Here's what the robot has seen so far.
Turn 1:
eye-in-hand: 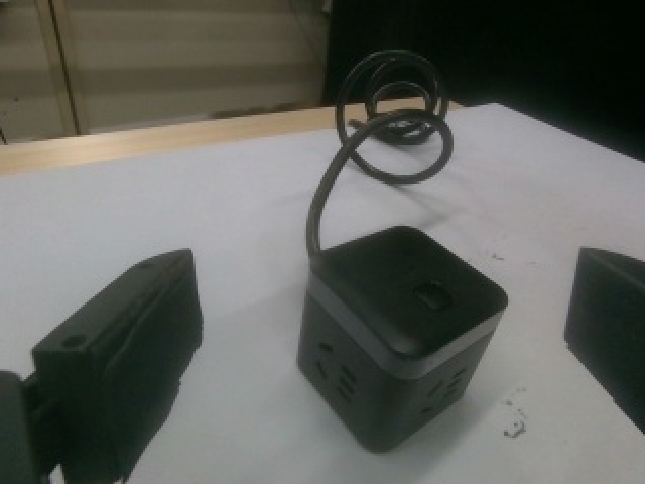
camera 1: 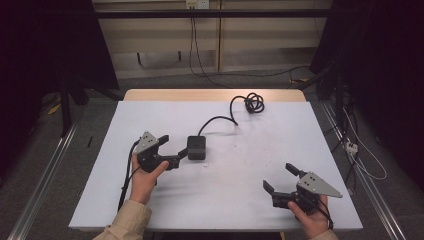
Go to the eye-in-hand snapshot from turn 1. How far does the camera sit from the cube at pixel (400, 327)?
5.5 in
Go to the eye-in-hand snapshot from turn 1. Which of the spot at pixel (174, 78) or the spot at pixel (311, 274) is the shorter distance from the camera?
The spot at pixel (311, 274)
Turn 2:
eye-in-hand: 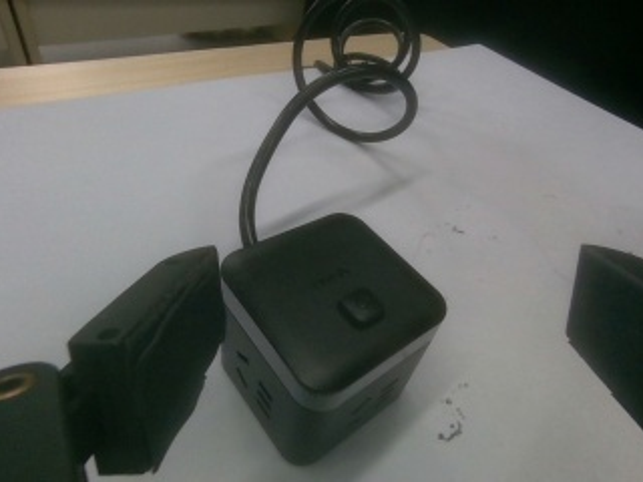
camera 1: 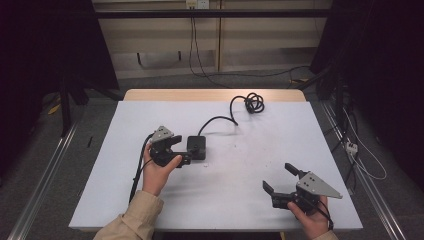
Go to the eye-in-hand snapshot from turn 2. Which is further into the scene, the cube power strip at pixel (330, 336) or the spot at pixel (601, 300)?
The cube power strip at pixel (330, 336)
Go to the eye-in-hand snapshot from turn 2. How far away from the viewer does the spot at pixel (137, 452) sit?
2.7 in
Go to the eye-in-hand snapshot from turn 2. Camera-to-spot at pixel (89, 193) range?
9.4 in
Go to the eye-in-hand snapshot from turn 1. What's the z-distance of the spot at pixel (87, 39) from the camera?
48.3 in
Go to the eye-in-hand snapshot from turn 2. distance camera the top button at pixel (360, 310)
5.3 in
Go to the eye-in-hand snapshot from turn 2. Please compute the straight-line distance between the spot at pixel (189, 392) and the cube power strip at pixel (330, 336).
2.1 in
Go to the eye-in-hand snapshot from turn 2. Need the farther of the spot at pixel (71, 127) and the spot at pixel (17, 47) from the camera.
The spot at pixel (17, 47)
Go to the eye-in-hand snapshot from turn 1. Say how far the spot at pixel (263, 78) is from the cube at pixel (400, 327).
63.4 in
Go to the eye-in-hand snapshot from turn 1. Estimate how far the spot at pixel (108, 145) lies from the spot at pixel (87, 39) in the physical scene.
42.2 in
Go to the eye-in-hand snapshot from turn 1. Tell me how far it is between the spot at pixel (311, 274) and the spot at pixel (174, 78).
56.9 in
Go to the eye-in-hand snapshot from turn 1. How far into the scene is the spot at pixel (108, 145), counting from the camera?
15.2 in
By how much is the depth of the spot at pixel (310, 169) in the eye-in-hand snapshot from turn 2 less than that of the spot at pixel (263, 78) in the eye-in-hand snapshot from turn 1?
51.9 in
